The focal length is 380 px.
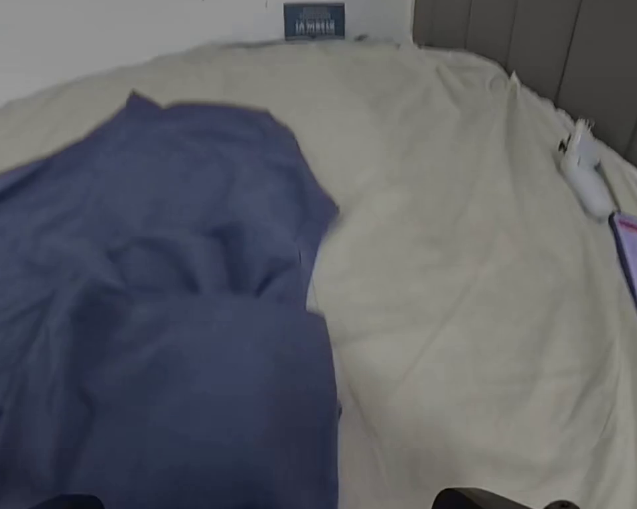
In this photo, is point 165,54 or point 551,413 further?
point 165,54

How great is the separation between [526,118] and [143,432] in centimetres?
55.8

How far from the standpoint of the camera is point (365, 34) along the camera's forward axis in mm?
1046

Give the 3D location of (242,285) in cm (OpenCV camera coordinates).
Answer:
(-4.9, 2.0, 23.9)

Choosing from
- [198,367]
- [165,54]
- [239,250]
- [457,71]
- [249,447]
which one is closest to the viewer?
[249,447]

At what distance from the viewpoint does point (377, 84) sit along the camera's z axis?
21.35 inches

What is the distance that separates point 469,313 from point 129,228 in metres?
0.258

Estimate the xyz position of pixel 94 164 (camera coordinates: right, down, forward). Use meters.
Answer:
(-0.231, -0.105, 0.349)

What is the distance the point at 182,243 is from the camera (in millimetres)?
258

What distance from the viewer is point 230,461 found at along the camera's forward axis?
154mm

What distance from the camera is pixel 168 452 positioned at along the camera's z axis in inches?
6.07

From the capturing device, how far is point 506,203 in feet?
1.050

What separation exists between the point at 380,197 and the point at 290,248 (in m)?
0.102

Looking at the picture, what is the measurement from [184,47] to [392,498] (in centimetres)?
116.4

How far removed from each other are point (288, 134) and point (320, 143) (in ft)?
0.117

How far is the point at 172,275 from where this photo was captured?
24.0cm

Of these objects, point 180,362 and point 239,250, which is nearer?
point 180,362

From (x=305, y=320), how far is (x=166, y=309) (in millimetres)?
86

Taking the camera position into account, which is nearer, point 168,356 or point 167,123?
point 168,356

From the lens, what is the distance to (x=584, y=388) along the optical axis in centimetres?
18.8

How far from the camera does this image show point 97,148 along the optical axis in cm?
36.6

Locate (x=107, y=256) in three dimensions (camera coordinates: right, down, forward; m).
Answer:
(-0.157, -0.003, 0.254)

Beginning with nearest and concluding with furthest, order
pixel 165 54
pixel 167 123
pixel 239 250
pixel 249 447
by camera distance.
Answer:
pixel 249 447 < pixel 239 250 < pixel 167 123 < pixel 165 54
